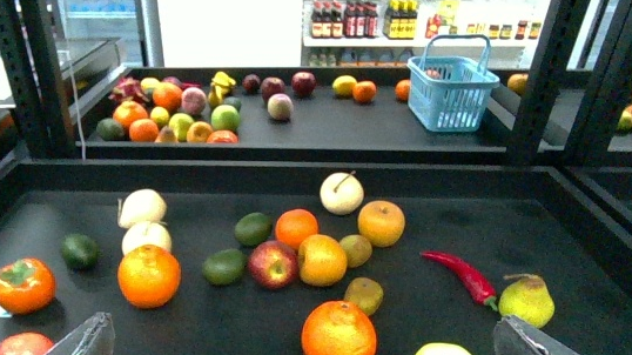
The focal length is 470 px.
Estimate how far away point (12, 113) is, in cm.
106.1
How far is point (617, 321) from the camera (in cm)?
68.8
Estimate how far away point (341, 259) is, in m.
0.75
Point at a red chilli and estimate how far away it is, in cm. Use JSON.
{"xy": [477, 285], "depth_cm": 72.6}
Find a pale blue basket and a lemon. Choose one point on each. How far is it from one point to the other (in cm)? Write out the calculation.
Pale blue basket: pixel (448, 102), depth ≈ 127.8 cm
Lemon: pixel (344, 85), depth ≈ 159.1 cm
Gap in the image plane ≈ 26.9 cm
Depth gap = 159.1 - 127.8 = 31.3 cm
Distance = sqrt(gap in the image plane^2 + depth gap^2) = sqrt(26.9^2 + 31.3^2) = 41.3 cm
